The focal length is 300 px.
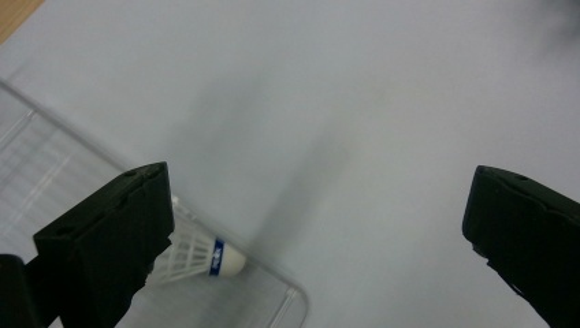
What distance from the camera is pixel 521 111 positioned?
0.25 meters

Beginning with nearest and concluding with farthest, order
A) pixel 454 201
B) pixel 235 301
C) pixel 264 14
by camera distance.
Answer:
pixel 235 301
pixel 454 201
pixel 264 14

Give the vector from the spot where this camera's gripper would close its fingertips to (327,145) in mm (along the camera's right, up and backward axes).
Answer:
(21, 23, -126)

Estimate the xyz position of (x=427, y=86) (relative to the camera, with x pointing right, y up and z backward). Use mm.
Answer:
(119, 67, -256)

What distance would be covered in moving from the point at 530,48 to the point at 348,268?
0.854ft

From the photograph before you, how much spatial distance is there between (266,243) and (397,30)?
0.22 metres

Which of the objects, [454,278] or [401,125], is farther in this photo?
[401,125]

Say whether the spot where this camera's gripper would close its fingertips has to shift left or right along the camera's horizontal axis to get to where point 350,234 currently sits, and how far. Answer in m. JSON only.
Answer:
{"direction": "right", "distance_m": 0.036}

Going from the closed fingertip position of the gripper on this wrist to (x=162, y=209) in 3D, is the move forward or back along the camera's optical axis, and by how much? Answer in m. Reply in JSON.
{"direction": "back", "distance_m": 0.031}

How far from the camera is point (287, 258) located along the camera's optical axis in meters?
0.22

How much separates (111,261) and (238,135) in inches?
7.10

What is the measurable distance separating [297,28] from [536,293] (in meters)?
0.25

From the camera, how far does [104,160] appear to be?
0.23m

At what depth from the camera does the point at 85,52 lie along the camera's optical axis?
24.9 centimetres

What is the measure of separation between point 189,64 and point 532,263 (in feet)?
0.84

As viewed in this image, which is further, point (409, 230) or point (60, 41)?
point (60, 41)

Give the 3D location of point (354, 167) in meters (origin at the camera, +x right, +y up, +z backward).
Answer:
(0.051, -0.002, -0.236)

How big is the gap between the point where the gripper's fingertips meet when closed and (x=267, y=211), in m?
0.12

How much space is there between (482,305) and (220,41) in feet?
0.96

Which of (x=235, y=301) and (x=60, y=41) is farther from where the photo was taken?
(x=60, y=41)

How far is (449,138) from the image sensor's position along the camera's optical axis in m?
0.24

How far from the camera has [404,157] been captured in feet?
0.79

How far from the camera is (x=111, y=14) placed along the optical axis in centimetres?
25.8

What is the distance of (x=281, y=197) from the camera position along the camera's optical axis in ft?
0.75

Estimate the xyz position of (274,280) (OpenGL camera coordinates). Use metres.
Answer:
(-0.011, -0.084, -0.214)

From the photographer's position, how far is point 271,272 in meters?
0.21

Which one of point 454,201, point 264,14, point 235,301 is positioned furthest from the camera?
point 264,14
